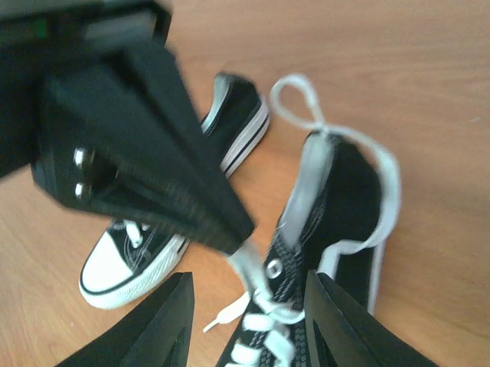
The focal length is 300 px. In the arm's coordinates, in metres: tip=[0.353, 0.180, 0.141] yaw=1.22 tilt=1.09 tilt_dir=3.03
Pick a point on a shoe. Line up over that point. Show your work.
Shoe: at (133, 256)
Spot straight below the gripper: (333, 337)
Error right in the image ≈ -0.153 m
Error up in the image ≈ 0.064 m
Image right, in the arm's axes = (cos(yaw), sin(yaw)) = (cos(1.22), sin(1.22)) = (0.344, 0.939)
Image up, in the arm's axes = (-sin(yaw), cos(yaw)) = (-0.939, 0.344)
Move = error right · image right + error up · image up = -0.153 · (0.344, 0.939) + 0.064 · (-0.939, 0.344) = (-0.113, -0.122) m
Goal = tip + move = (0.353, 0.180) + (-0.113, -0.122) = (0.240, 0.058) m
Length of the move = √((-0.113)² + (-0.122)²) = 0.166 m
Already lined up (within 0.02 m)? 0.166 ≥ 0.02, so no
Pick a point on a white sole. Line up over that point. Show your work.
White sole: at (164, 264)
Spot straight below the gripper: (333, 337)
Error right in the image ≈ -0.136 m
Error up in the image ≈ 0.061 m
Image right, in the arm's axes = (cos(yaw), sin(yaw)) = (cos(1.22), sin(1.22)) = (0.344, 0.939)
Image up, in the arm's axes = (-sin(yaw), cos(yaw)) = (-0.939, 0.344)
Move = error right · image right + error up · image up = -0.136 · (0.344, 0.939) + 0.061 · (-0.939, 0.344) = (-0.104, -0.107) m
Goal = tip + move = (0.353, 0.180) + (-0.104, -0.107) = (0.249, 0.073) m
Length of the move = √((-0.104)² + (-0.107)²) = 0.149 m
Already lined up (within 0.02 m)? 0.149 ≥ 0.02, so no
